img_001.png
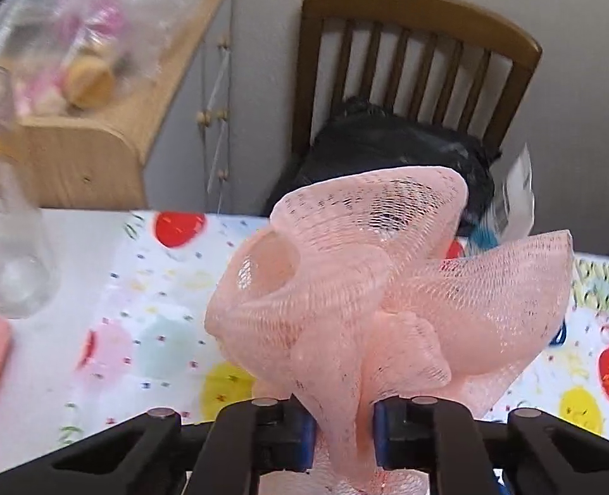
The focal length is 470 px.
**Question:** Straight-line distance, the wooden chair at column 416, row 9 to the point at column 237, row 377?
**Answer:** roughly 77.4 cm

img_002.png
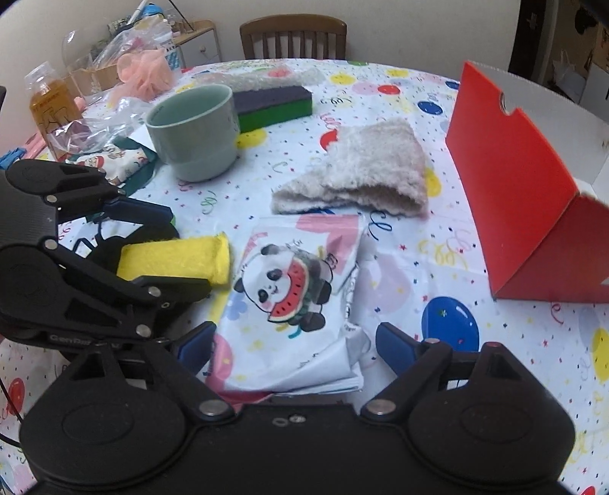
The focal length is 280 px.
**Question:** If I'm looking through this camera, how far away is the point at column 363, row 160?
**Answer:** roughly 23.0 cm

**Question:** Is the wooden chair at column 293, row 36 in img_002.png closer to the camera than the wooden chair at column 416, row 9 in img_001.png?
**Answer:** no

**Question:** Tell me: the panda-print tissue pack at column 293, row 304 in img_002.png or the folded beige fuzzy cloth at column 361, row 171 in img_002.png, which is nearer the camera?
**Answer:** the panda-print tissue pack

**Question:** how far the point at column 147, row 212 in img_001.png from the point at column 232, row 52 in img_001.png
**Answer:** roughly 65.4 cm

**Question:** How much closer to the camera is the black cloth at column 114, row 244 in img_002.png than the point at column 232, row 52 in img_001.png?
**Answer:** 68.0 cm

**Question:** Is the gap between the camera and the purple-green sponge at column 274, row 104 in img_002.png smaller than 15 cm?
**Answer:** no

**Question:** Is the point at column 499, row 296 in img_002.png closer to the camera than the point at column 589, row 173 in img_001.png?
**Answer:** yes

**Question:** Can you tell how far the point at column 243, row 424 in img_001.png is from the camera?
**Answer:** roughly 9.0 cm

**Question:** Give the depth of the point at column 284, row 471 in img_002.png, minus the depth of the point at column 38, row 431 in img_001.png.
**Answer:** -18.3 cm

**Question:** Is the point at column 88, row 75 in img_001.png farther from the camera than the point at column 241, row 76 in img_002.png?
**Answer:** yes

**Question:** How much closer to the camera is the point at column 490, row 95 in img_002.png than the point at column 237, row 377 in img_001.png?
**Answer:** 9.5 cm

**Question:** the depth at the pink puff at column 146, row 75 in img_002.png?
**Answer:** roughly 39.1 cm

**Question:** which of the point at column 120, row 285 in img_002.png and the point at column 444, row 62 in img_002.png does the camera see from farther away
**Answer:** the point at column 444, row 62 in img_002.png

